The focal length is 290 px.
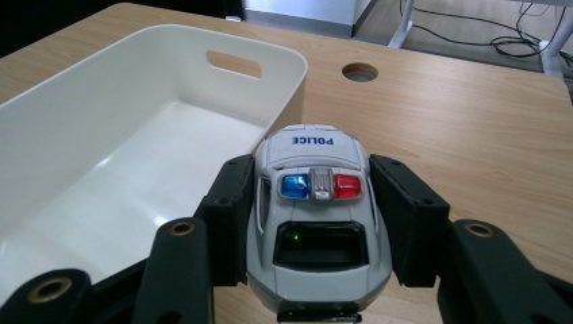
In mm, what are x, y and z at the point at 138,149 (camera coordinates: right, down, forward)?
(-161, -14, 320)

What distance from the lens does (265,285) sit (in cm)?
6.5

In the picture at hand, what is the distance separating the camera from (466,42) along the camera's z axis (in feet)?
5.34

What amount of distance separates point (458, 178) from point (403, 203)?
252 millimetres

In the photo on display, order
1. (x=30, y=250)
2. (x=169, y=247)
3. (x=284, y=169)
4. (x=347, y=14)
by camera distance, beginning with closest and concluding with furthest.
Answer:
(x=169, y=247) → (x=284, y=169) → (x=30, y=250) → (x=347, y=14)

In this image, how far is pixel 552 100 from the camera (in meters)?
0.35

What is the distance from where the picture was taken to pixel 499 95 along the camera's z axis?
36.2cm

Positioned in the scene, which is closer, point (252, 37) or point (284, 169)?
point (284, 169)

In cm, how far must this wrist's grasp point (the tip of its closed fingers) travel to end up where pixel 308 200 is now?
4.1

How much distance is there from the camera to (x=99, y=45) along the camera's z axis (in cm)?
49.0

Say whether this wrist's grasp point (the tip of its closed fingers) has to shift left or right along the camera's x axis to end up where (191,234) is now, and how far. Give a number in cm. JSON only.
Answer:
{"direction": "left", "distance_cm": 2.9}

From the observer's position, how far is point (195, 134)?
1.087 ft

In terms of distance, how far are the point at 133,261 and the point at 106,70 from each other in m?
0.19

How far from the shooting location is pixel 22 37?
3.225ft

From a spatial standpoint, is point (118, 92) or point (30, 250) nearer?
point (30, 250)

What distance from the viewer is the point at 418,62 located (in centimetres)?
41.5

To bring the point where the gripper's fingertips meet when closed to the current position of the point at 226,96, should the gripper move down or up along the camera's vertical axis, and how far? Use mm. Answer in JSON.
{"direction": "up", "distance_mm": 82}

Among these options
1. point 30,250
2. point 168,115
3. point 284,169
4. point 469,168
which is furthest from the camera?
point 168,115

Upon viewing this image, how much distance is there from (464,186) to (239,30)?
42.0 cm

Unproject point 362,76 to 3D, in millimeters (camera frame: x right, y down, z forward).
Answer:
(111, -123, 424)

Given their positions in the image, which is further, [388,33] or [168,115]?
[388,33]

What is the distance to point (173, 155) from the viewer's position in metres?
0.31

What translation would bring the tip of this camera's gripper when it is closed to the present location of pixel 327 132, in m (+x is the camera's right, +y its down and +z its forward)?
(0.004, -0.015, -0.025)

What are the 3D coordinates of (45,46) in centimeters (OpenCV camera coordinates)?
(-40.6, -19.4, 49.2)

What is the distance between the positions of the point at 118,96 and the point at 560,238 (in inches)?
16.73

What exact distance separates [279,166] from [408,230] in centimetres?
3.5
